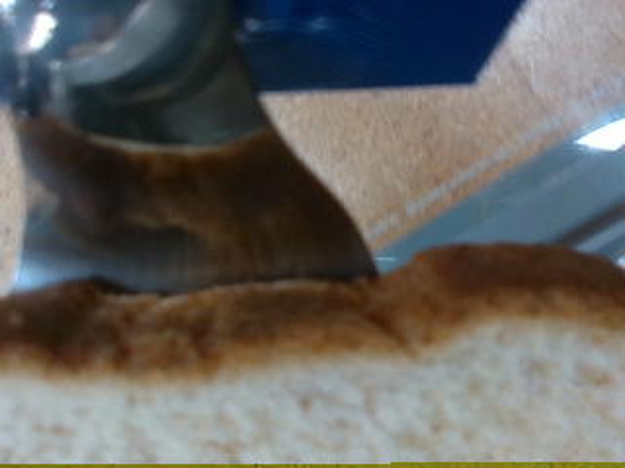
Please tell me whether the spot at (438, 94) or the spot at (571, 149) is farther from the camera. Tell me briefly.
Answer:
The spot at (438, 94) is farther.
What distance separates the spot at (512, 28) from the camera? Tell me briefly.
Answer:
Roughly 223 mm from the viewpoint.
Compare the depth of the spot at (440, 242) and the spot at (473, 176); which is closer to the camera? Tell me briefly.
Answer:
The spot at (440, 242) is nearer.
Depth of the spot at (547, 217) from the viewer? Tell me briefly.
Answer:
Somewhere near 159 mm.
